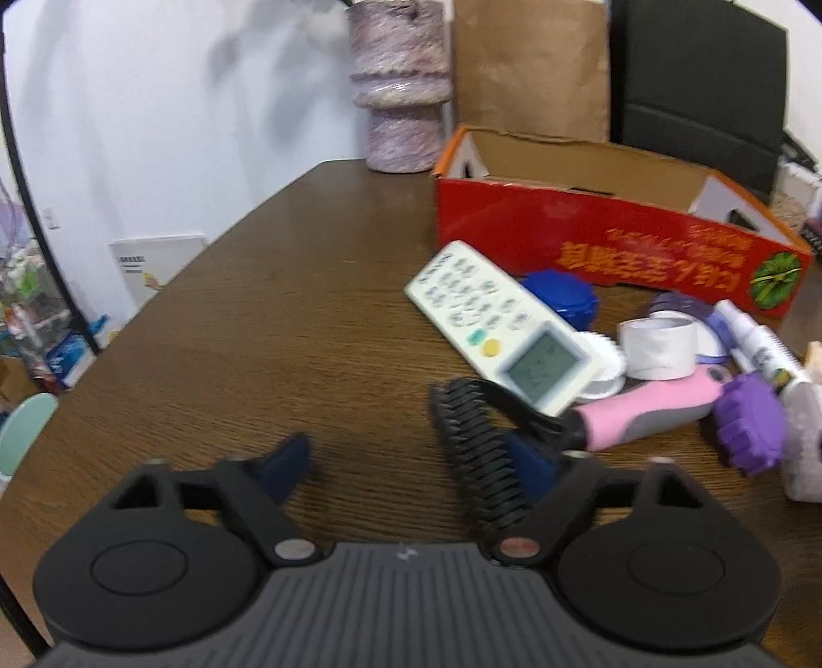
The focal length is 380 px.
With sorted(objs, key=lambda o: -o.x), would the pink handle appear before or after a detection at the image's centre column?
before
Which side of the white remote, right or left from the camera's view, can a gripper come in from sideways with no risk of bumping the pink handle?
left
